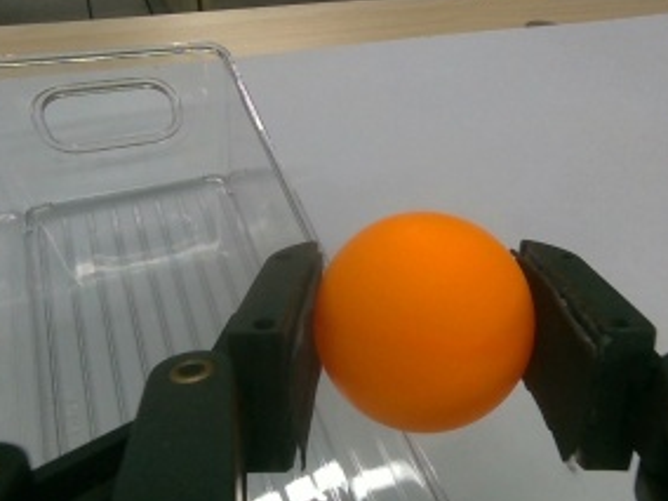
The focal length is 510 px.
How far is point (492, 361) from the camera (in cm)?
7.2
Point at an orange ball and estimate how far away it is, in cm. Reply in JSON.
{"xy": [422, 309], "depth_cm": 6.8}
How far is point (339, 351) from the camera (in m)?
0.077
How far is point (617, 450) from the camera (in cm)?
7.3
